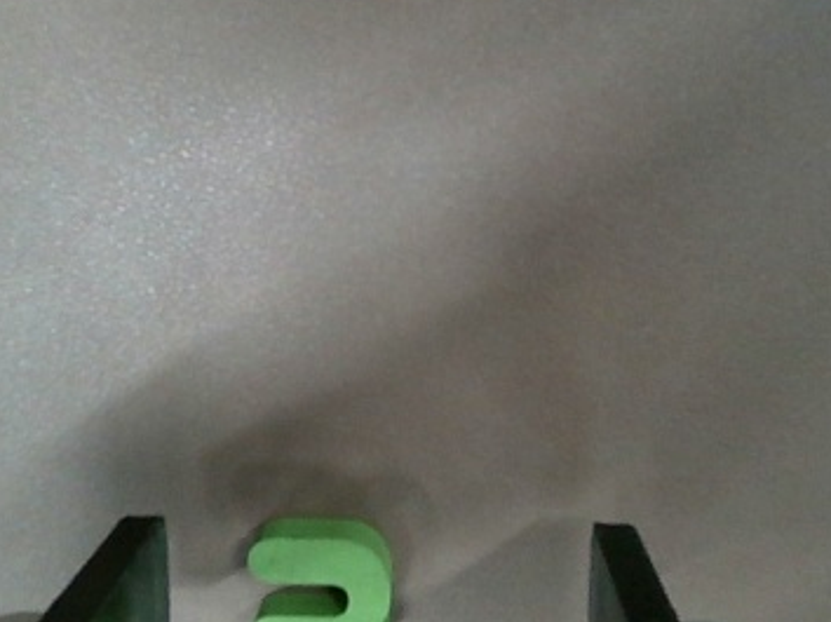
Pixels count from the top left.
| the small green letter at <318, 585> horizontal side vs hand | Left. |
